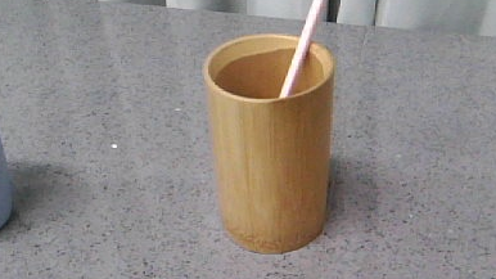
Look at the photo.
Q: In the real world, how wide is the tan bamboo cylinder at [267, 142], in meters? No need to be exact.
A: approximately 0.08 meters
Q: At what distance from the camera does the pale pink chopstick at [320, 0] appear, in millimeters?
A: approximately 401 millimeters
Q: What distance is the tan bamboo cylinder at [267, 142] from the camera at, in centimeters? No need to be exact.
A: approximately 38 centimeters
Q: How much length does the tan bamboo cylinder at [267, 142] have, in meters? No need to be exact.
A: approximately 0.15 meters
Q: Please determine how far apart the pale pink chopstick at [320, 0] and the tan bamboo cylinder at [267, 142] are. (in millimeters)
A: approximately 100 millimeters
